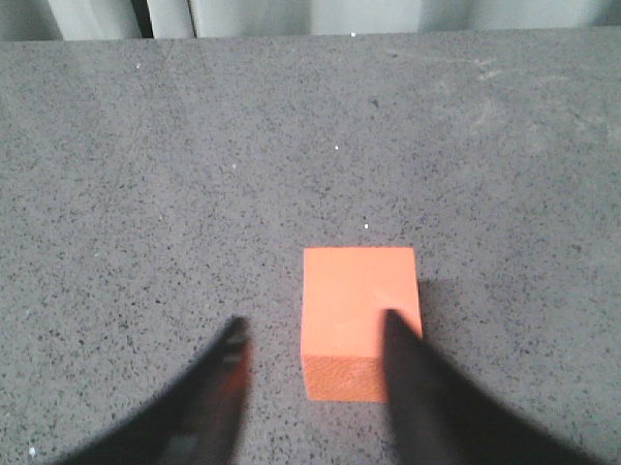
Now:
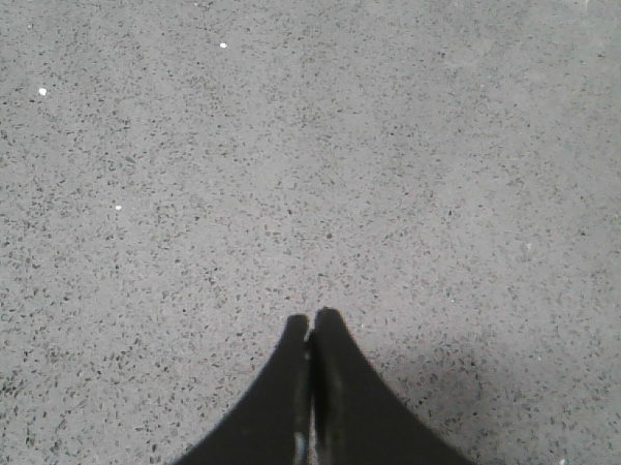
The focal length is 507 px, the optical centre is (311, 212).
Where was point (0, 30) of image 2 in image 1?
[132, 220]
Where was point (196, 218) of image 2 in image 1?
[310, 455]
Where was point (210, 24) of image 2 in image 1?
[326, 211]
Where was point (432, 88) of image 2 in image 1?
[569, 291]
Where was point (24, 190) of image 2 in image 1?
hidden
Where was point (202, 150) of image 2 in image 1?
hidden
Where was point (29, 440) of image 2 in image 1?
out of view
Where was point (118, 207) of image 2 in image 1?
hidden
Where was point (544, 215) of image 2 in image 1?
out of view
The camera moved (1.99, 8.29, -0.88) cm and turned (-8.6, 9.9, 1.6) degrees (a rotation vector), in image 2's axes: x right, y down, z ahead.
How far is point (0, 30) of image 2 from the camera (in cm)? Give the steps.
Same point in image 1: (132, 220)
Lens distortion: small
Without the rotation = (132, 220) rotated by (8.6, -9.9, -1.6) degrees = (23, 148)
Disparity in y = 148 - 30 = 118 px
Pixels from centre = 148 - 212 = -64 px
Depth = (focal length × move down - pixels from centre × move ahead) / disparity = (507 × 8.29 - (-64) × (-0.88)) / 118 = (4203.03 - 56.32) / 118 = 4146.71 / 118 = 35.1 cm
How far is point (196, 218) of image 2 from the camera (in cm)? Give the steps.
Same point in image 1: (310, 455)
Lens distortion: small
Without the rotation = (310, 455) rotated by (8.6, -9.9, -1.6) degrees = (229, 371)
Disparity in y = 371 - 218 = 153 px
Pixels from centre = 371 - 212 = 159 px
Depth = (focal length × move down - pixels from centre × move ahead) / disparity = (507 × 8.29 - 159 × (-0.88)) / 153 = (4203.03 - (-139.92)) / 153 = 4342.95 / 153 = 28.4 cm
